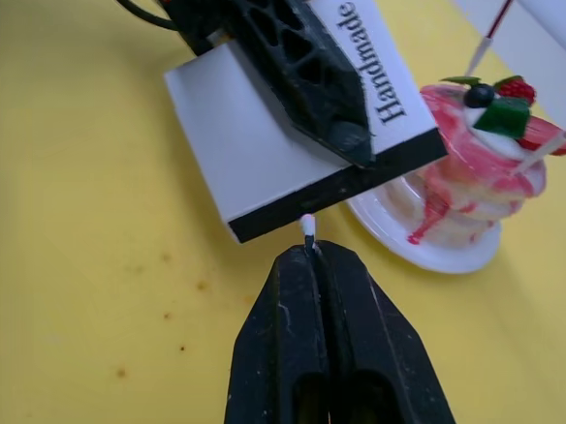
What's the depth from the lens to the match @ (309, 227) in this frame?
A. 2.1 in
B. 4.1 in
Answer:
B. 4.1 in
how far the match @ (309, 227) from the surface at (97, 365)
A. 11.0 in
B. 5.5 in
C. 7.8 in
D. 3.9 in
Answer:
D. 3.9 in
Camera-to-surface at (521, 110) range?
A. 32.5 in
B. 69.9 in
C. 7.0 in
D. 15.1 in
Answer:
C. 7.0 in
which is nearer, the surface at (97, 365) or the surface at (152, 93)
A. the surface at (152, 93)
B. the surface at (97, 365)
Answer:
B. the surface at (97, 365)
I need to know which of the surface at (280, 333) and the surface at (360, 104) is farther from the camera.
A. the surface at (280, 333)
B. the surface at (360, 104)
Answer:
B. the surface at (360, 104)
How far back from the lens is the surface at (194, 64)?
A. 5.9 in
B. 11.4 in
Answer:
A. 5.9 in
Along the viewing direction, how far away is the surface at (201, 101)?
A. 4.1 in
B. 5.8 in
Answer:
B. 5.8 in
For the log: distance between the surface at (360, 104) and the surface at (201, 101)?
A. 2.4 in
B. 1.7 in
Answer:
A. 2.4 in
